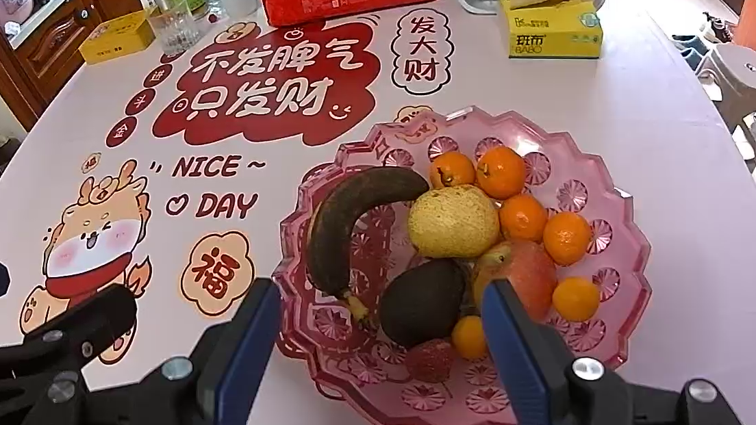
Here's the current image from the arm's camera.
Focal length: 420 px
Which direction, right or left in the image, do you nudge the dark banana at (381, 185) to move it nearer the apple?
Options: left | right
right
To put the apple at the image centre by sliding the object itself, should it move right or left?
Options: right | left
left
